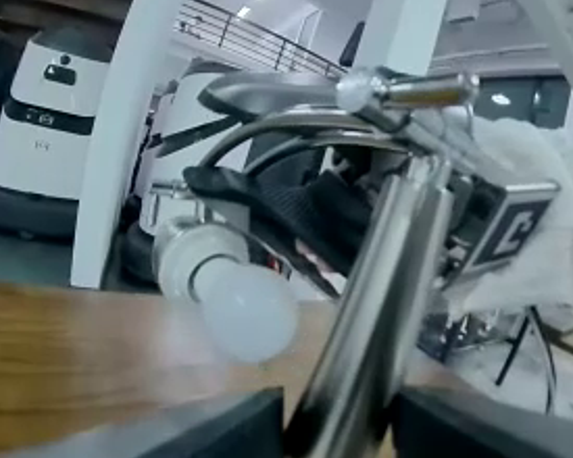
- Find out if the spot at pixel x=342, y=329 is farther than 50 mm from the camera
a: No
b: Yes
- b: Yes
- Of the spot at pixel x=365, y=190 and the pole at x=376, y=307, which is a longer way from the camera?
a: the pole at x=376, y=307
b: the spot at pixel x=365, y=190
- b: the spot at pixel x=365, y=190
- how about the spot at pixel x=221, y=84, is it farther than 300 mm from the camera
a: Yes
b: No
- b: No
- Compare the depth of the spot at pixel x=44, y=142 and the spot at pixel x=221, y=377. Which is farther?
a: the spot at pixel x=44, y=142
b: the spot at pixel x=221, y=377
- a: the spot at pixel x=44, y=142
- In terms of depth, which comes first from the camera: the spot at pixel x=236, y=371 or the spot at pixel x=324, y=394?
a: the spot at pixel x=236, y=371
b: the spot at pixel x=324, y=394
- b: the spot at pixel x=324, y=394
